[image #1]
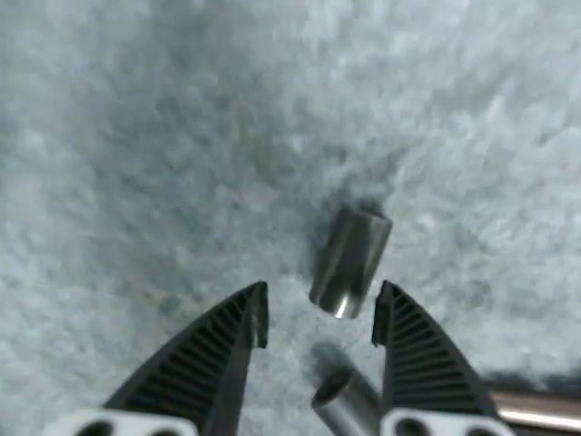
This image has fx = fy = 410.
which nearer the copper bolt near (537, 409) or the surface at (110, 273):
the copper bolt near (537, 409)
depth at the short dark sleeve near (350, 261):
13.6 cm
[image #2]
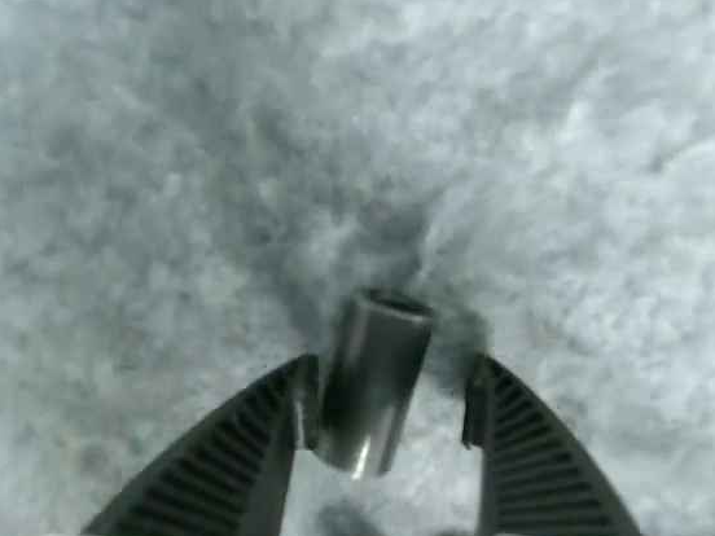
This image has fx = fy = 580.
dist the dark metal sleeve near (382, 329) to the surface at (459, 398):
2.6 cm
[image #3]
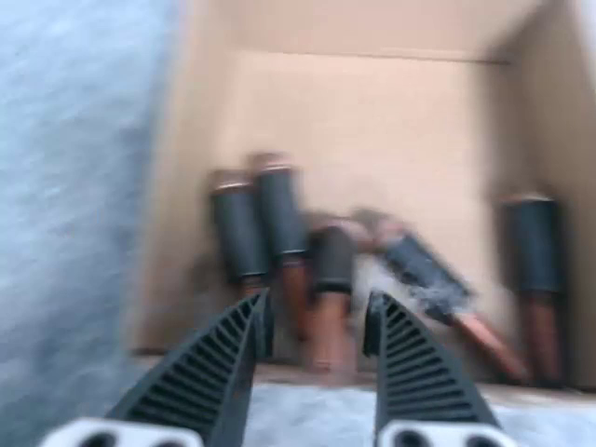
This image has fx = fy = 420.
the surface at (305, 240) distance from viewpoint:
18.1 cm
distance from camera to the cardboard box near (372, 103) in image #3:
22.0 cm
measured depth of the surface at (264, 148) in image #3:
20.9 cm
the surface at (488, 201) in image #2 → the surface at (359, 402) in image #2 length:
5.0 cm
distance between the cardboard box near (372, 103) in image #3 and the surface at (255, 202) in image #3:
8.4 cm
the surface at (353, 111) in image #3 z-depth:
21.8 cm
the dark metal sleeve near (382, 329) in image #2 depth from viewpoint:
11.7 cm
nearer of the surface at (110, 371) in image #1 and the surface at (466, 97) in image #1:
the surface at (466, 97) in image #1
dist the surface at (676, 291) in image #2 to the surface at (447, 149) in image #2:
5.5 cm
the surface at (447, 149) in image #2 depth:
12.3 cm
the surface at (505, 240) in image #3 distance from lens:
19.1 cm
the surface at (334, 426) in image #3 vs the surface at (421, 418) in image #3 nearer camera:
the surface at (421, 418) in image #3
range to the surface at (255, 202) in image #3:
18.7 cm
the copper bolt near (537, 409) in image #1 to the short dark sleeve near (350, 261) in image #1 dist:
7.5 cm
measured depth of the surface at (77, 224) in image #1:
16.3 cm
